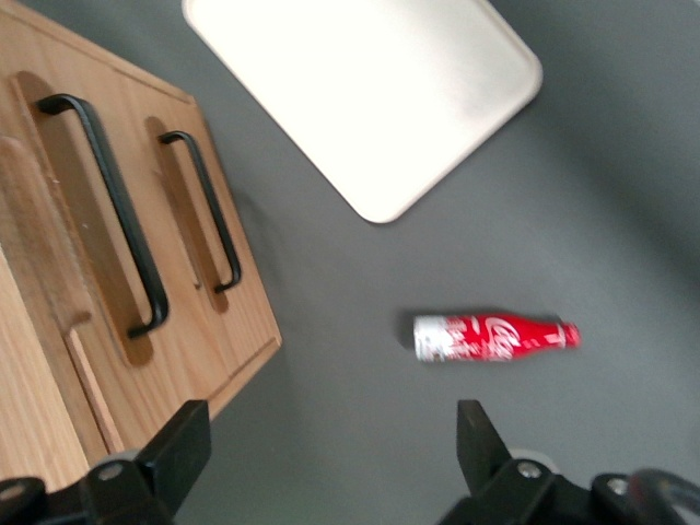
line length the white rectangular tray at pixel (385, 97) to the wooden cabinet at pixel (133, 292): 36 cm
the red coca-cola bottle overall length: 19 cm
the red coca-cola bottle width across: 5 cm
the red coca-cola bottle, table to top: 4 cm
